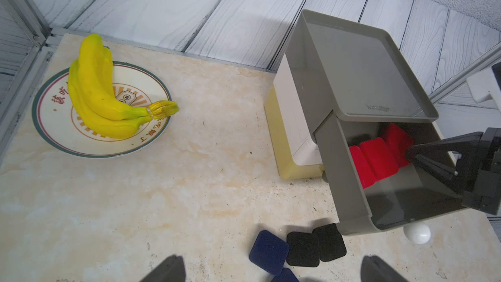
[request] How deep is the plate located at column 138, row 88 relative to the fingertips, in the gripper's pointing direction, in mm? Reply in plain English.
[reply] 332mm.
[request] In this camera frame, is the plate located at column 138, row 88 above or below where the gripper is pointing, i.e. should it move up or down? Reply in plain English.
[reply] Go up to aim at the plate located at column 138, row 88.
[request] gripper has to go left to reach the plate located at column 138, row 88? Answer yes or no.
[reply] yes
